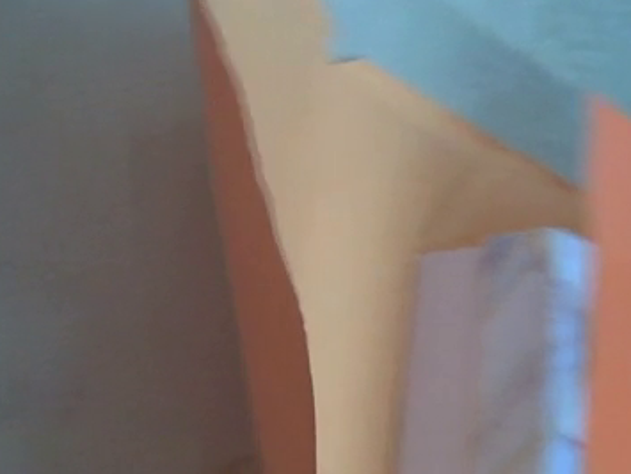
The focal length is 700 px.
Operator: Quick sanity check: the surface at column 548, row 196 more than 20 in out from the camera?
Robot: no
Operator: distance camera the surface at column 548, row 370
Robot: Roughly 8.7 in from the viewpoint.
Operator: Does the surface at column 139, row 173 or the surface at column 342, row 187 sit farther from the camera?
Robot: The surface at column 342, row 187 is further away.
